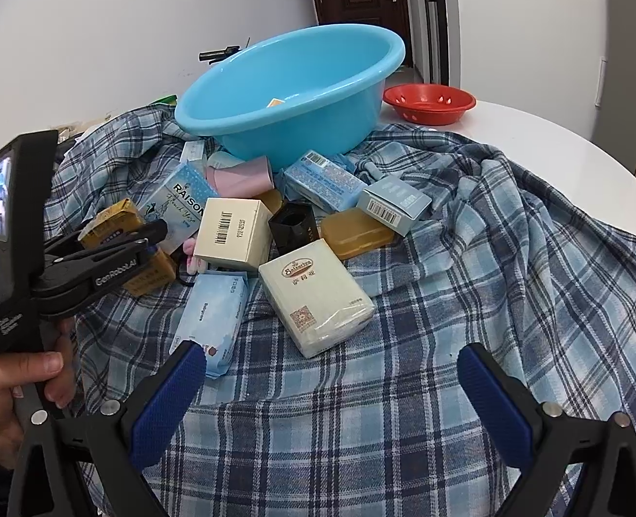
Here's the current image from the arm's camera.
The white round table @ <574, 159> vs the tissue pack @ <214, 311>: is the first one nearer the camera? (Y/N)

N

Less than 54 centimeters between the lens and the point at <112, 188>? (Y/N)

Y

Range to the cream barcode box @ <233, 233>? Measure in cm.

22.4 centimeters

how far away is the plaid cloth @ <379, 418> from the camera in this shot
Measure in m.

0.158 meters

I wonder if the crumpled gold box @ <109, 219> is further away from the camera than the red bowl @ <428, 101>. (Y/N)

N

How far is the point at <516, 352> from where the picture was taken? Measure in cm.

14.4 centimeters

